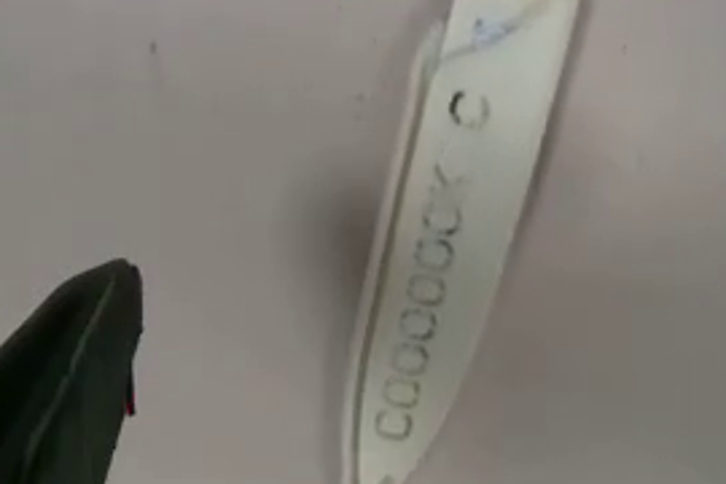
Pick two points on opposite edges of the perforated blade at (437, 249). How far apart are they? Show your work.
Physical span ≈ 2.4 cm
Edges: (383, 236), (503, 266)
Span in pixels = √((503 − 383)² + (266 − 236)²) = 124 px
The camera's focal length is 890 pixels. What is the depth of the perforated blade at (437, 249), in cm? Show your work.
Depth = focal length × physical span ÷ span in pixels = 890 × 2.4 ÷ 124 = 17.2 cm
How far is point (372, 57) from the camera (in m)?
0.164
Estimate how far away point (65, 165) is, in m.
0.169
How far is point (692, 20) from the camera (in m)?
0.163
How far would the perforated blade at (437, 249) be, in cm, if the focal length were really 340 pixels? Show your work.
Depth = focal length × physical span ÷ span in pixels = 340 × 2.4 ÷ 124 = 6.6 cm
